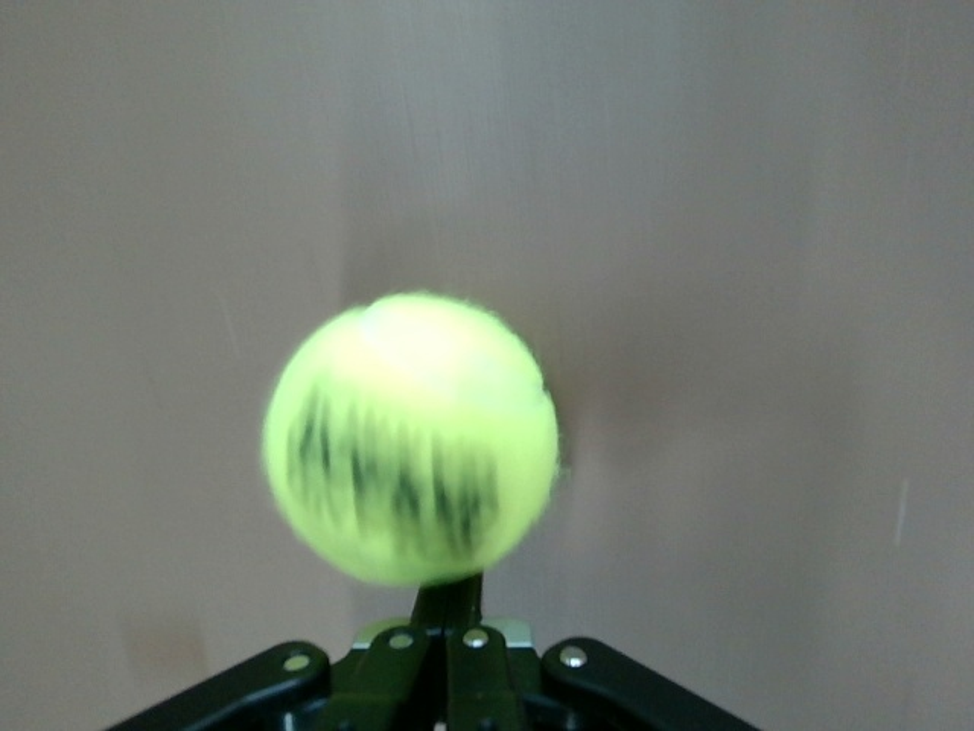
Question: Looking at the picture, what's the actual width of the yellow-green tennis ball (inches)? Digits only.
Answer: 3.0

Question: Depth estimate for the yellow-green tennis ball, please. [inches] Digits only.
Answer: 5.5

